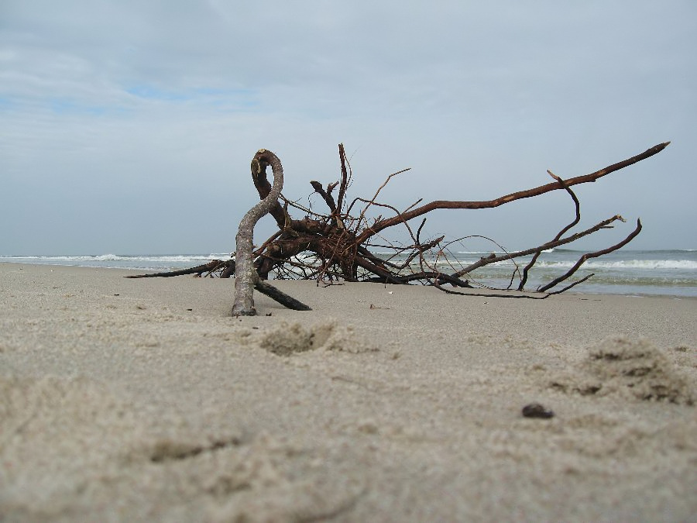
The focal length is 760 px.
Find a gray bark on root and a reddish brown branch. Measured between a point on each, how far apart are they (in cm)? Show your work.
Gray bark on root: pixel (248, 242), depth ≈ 258.1 cm
Reddish brown branch: pixel (508, 197), depth ≈ 338.9 cm
Difference in the image plane ≈ 108.1 cm
Depth difference = 338.9 - 258.1 = 80.8 cm
Straight-line distance = √(difference in the image plane² + depth difference²) = √(108.1² + 80.8²) = 135.0 cm
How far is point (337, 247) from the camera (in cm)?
371.8
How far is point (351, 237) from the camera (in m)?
3.76
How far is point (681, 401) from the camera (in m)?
1.71
